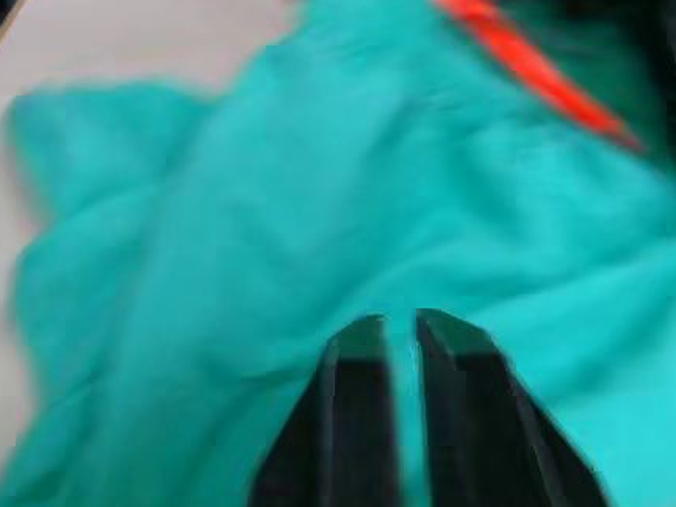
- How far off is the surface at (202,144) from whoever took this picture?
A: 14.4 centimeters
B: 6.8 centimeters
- A
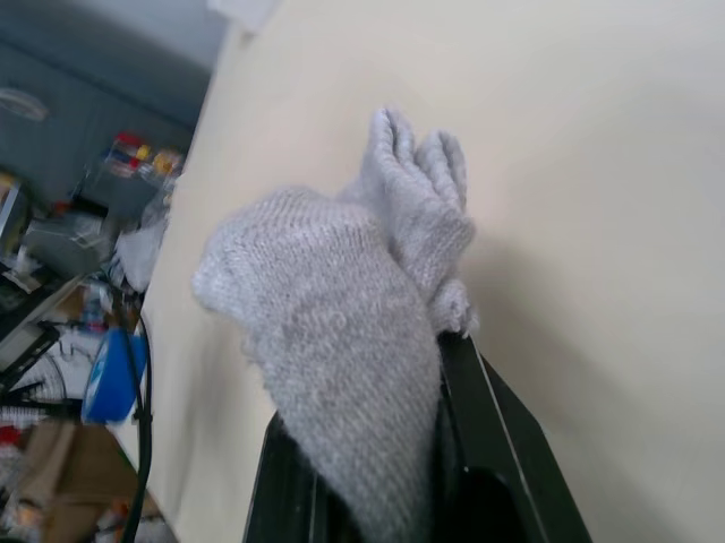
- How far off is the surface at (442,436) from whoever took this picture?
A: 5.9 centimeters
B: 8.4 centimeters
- A
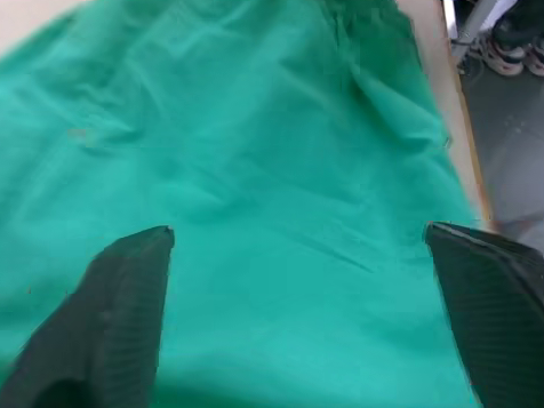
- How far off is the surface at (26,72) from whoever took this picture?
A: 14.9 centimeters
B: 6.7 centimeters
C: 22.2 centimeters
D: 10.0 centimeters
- C
